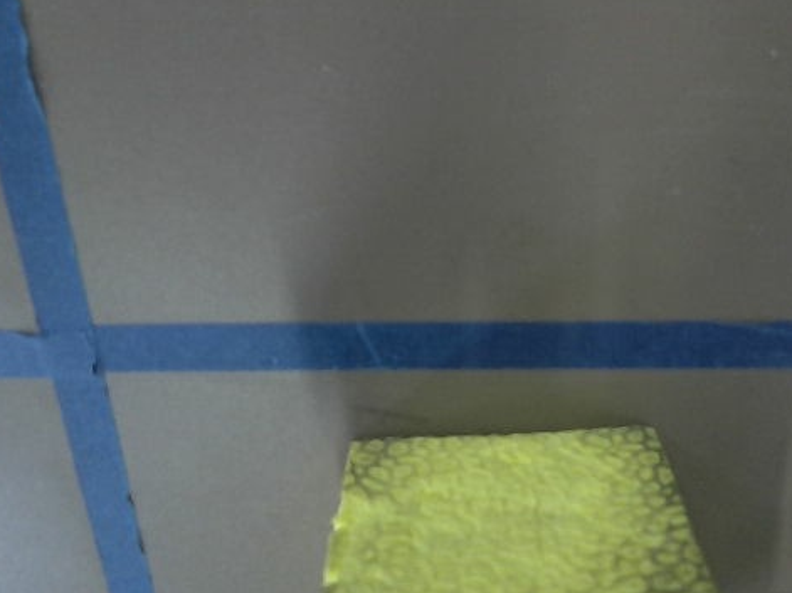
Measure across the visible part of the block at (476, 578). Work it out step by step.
Real span ≈ 5.9 cm
Opposite edges: (323, 578), (712, 578)
Span in the image = 712 − 323 = 389 px
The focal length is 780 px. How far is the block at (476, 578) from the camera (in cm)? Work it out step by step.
Distance = focal length × real span / span in the image = 780 × 5.9 / 389 = 11.8 cm
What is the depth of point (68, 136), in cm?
12.9
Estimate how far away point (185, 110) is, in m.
0.127
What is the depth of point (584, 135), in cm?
12.8
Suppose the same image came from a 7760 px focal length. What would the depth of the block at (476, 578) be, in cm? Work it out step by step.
Distance = focal length × real span / span in the image = 7760 × 5.9 / 389 = 117.7 cm
